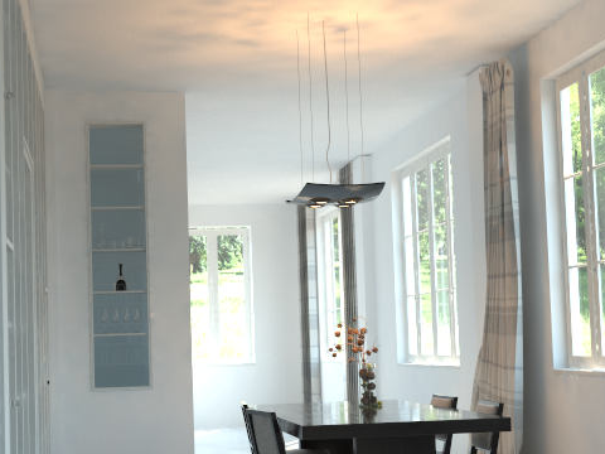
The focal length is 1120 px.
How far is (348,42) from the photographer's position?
788cm

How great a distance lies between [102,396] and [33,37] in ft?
9.95

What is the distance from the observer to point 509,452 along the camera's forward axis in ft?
25.8

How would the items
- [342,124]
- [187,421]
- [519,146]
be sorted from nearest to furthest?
1. [519,146]
2. [187,421]
3. [342,124]

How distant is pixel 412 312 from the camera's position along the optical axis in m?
11.4

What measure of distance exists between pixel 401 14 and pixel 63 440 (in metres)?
4.20

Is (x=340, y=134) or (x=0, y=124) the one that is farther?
(x=340, y=134)

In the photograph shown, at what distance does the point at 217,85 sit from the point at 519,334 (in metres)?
3.12

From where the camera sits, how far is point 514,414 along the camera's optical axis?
7.73 meters

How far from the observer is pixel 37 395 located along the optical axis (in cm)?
667

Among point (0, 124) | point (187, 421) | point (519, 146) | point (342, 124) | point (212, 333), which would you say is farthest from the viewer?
point (212, 333)

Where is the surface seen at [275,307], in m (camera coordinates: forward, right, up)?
(16.37, -0.40, -1.18)

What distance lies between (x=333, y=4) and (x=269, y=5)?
1.31 ft

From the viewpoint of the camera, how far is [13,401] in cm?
483

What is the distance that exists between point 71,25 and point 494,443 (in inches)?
146

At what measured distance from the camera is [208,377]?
16.1 meters

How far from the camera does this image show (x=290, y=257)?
16.5 m

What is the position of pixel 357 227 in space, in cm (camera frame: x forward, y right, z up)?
(1270, 62, -1)

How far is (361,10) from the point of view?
282 inches

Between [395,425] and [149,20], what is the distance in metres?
3.13

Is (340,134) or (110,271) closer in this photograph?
(110,271)

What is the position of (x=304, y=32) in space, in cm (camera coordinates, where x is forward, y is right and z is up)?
(758, 1, 130)

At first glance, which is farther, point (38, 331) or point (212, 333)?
point (212, 333)
